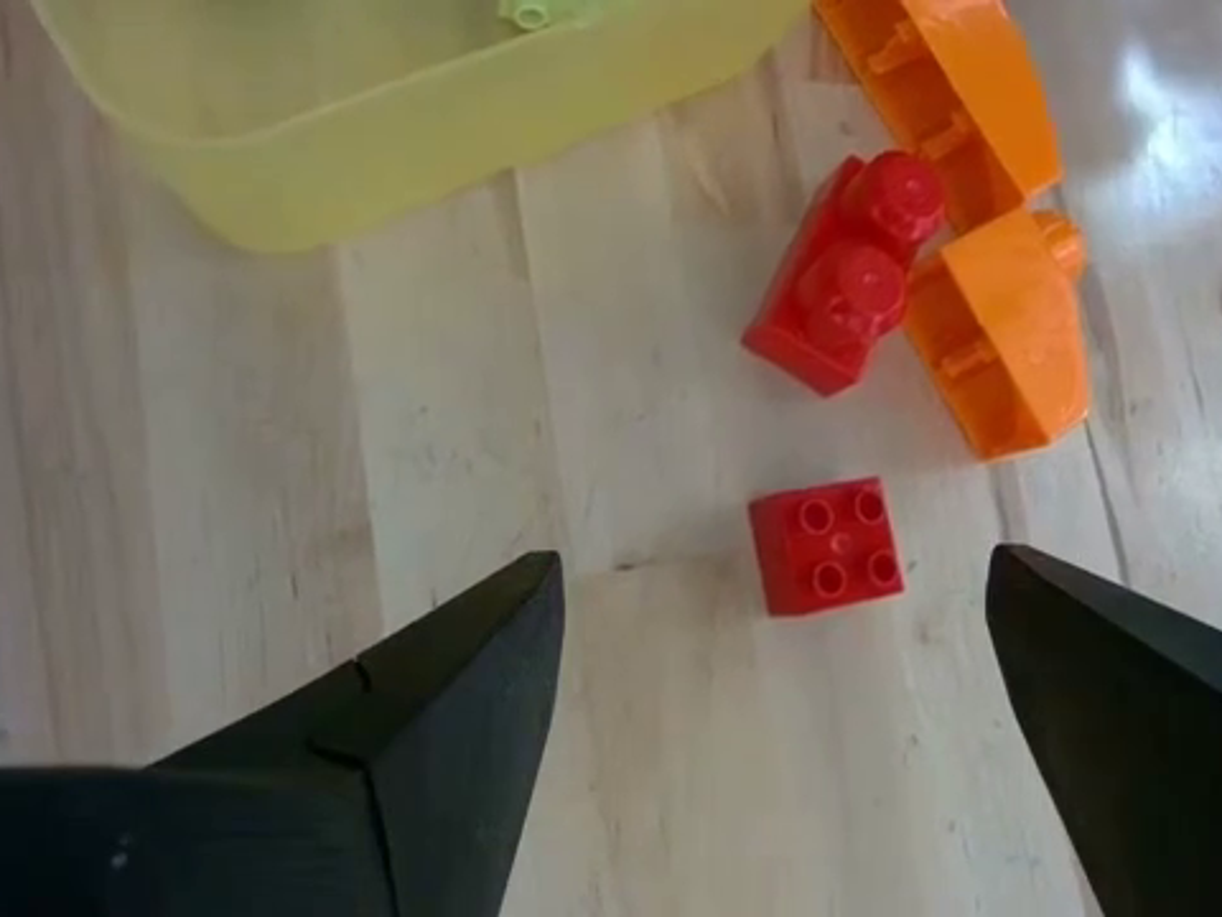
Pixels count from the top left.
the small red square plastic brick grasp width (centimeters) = 3.6
